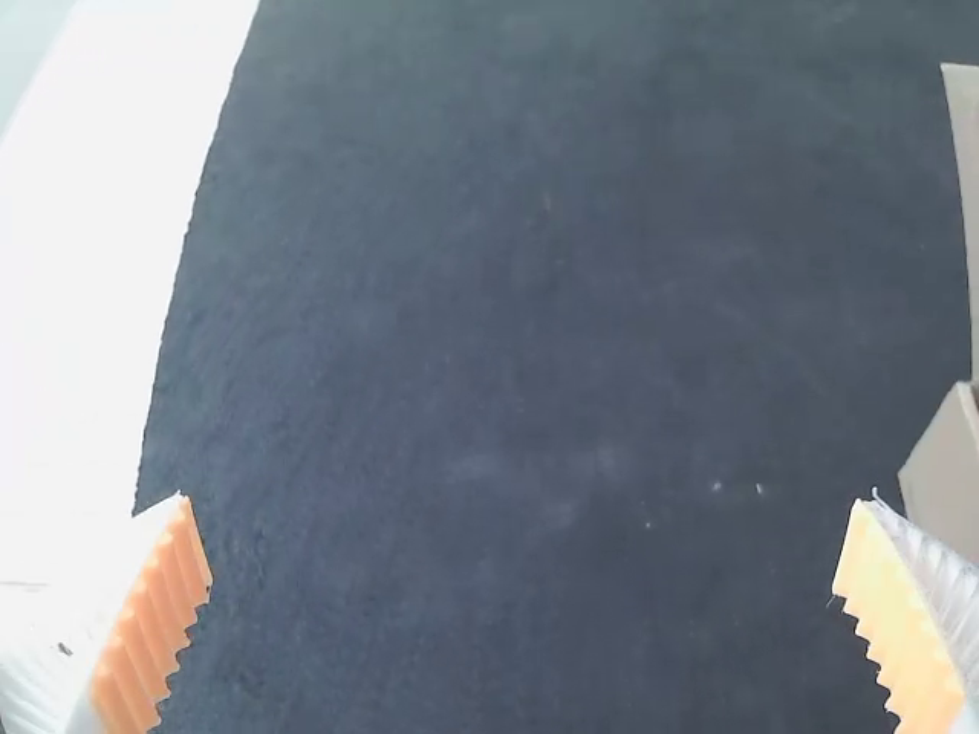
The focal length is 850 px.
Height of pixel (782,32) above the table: 0.0 cm
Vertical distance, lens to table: 34.9 cm
